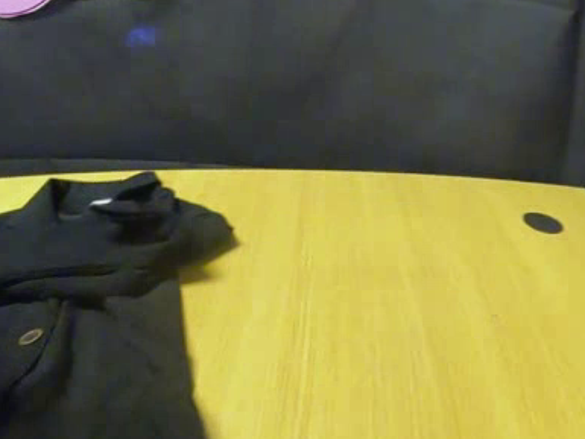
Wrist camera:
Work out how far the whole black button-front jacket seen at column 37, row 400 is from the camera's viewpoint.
11.5in.
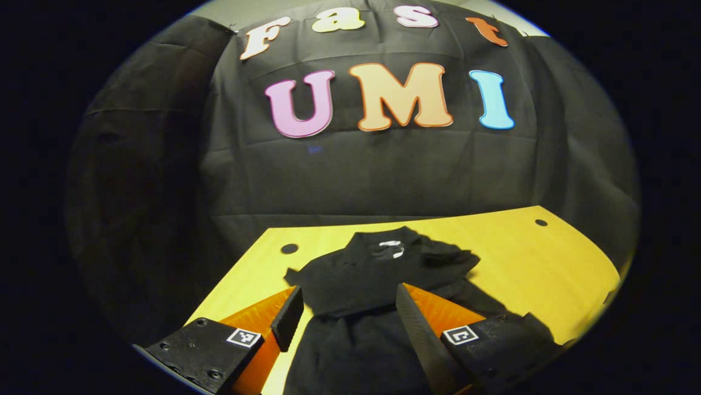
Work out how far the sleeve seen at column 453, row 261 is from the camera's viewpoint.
11.6in.
